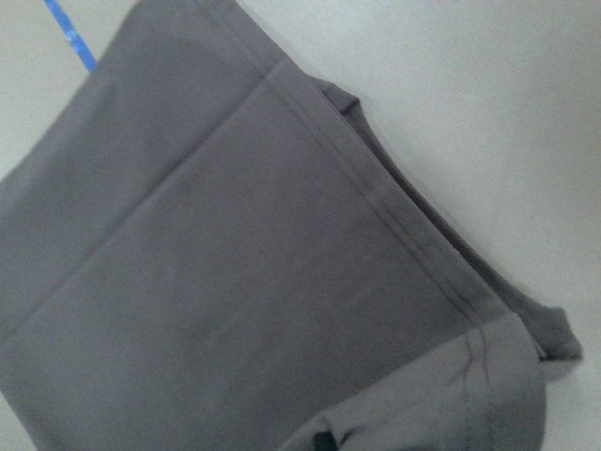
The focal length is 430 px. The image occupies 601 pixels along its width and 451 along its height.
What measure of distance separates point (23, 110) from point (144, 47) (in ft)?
0.371

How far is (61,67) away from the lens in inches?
12.81

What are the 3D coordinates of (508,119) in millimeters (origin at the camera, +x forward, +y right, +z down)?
(248, 118, -60)

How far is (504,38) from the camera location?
9.80 inches

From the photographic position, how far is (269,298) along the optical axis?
11.10 inches

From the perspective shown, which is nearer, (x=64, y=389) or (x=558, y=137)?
(x=558, y=137)

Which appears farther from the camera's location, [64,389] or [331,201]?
[64,389]

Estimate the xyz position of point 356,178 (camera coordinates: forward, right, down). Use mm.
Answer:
(268, 34, -28)

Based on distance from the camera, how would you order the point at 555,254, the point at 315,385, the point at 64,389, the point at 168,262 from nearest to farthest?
the point at 555,254
the point at 315,385
the point at 168,262
the point at 64,389

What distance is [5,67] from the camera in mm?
339

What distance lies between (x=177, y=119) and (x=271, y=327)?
6.12 inches

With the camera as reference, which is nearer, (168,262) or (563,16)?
(563,16)

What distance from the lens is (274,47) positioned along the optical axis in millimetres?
282

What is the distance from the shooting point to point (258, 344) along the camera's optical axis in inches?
11.16

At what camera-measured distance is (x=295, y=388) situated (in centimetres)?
27.8

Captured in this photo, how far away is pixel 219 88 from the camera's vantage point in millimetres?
292

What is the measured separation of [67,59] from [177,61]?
0.093 m

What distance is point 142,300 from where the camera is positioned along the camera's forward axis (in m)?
0.308

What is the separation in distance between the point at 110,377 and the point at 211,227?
13.6 centimetres

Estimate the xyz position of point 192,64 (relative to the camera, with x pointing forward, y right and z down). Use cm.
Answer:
(29.7, -7.4, -10.9)

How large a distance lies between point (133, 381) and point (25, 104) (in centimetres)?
22.5

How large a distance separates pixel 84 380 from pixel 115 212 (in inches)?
4.97

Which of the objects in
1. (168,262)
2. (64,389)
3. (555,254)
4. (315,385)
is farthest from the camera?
(64,389)
